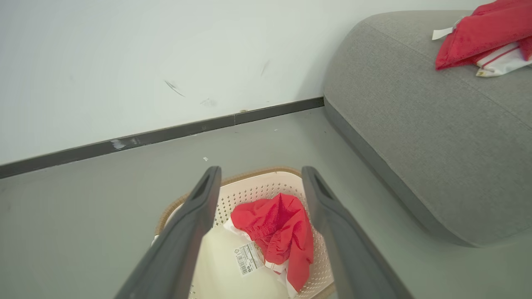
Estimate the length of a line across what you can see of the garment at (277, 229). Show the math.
Real size ≈ 15.7 cm
Edges: (251, 202), (310, 264)
Size in the image = √((310 - 251)² + (264 - 202)²) = 86 px
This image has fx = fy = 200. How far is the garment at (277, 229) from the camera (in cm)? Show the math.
Distance from the camera = focal length × real size / size in the image = 200 × 15.7 / 86 = 36.5 cm
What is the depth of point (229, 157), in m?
0.603
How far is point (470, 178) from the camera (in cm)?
32.4
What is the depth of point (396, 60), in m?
0.417
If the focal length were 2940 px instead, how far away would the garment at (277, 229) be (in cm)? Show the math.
Distance from the camera = focal length × real size / size in the image = 2940 × 15.7 / 86 = 536.7 cm
